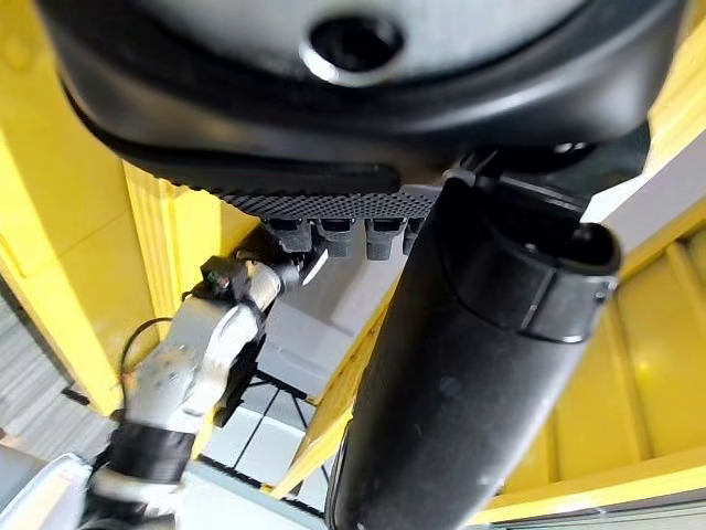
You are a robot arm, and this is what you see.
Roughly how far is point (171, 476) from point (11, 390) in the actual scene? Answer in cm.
122.5
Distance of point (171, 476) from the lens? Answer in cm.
24.8
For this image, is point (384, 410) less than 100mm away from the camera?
yep
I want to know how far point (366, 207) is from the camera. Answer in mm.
89
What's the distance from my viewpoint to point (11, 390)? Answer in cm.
100.6
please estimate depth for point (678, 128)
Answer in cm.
21.3
